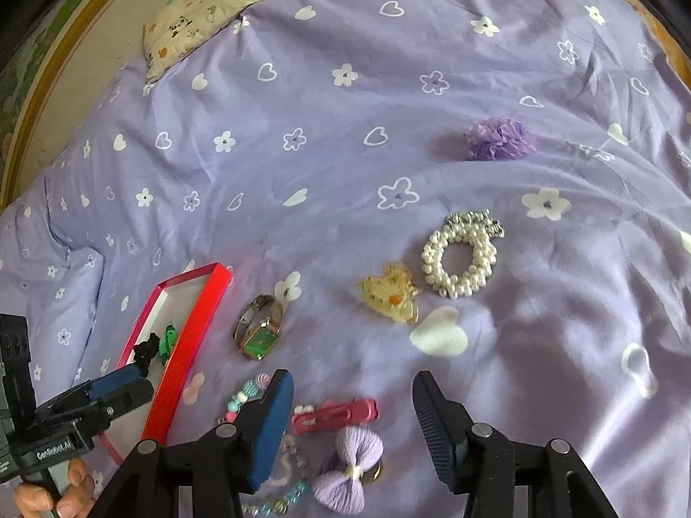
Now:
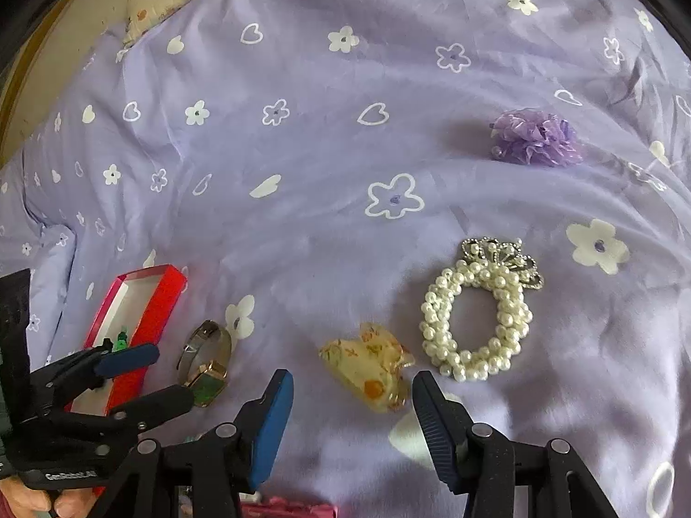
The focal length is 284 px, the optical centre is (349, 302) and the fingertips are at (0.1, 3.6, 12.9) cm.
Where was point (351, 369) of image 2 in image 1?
[379, 291]
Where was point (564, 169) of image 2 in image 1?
[522, 158]
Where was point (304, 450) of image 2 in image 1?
[348, 362]
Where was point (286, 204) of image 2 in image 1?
[315, 207]
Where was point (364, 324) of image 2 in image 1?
[385, 264]
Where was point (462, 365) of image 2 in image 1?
[452, 284]
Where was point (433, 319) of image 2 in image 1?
[430, 261]
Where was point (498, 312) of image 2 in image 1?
[473, 251]
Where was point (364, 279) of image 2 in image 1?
[381, 246]
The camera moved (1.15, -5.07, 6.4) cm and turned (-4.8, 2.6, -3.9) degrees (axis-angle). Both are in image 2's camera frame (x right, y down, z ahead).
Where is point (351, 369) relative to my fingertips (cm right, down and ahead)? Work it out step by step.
Same point in image 1: (379, 291)
Lens distortion: small
Without the rotation = (379, 291) rotated by (4.8, -2.6, 3.9) degrees = (368, 269)
Disparity in y = 269 - 369 = -100 px
Pixels from centre = 269 - 302 = -33 px
Depth = (focal length * move down - pixels from centre * move ahead) / disparity = (284 * (-5.07) - (-33) * 6.4) / (-100) = (-1439.88 - (-211.2)) / (-100) = -1228.68 / (-100) = 12.3 cm
Right of the camera = (x - centre x) * depth / focal length = (351 - 349) * 12.3 / 284 = 0.1 cm
Down from the camera = (y - centre y) * depth / focal length = (369 - 302) * 12.3 / 284 = 2.9 cm
From the fingertips = (right, down, depth) - fingertips = (0.1, 2.9, 12.3) - (0.1, 3.6, 12.9) = (0.0, -0.7, -0.6) cm
Would closing now pinch that exact spot? yes
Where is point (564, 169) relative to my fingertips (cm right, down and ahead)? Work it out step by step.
Same point in image 1: (522, 158)
Lens distortion: too large to triangulate
Estimated depth ~ 15.1 cm
Right of the camera ~ 16.3 cm
Down from the camera ~ -10.2 cm
From the fingertips = (right, down, depth) - fingertips = (16.3, -10.2, 15.1) - (0.1, 3.6, 12.9) = (16.2, -13.8, 2.2) cm
Would closing now pinch that exact spot? no
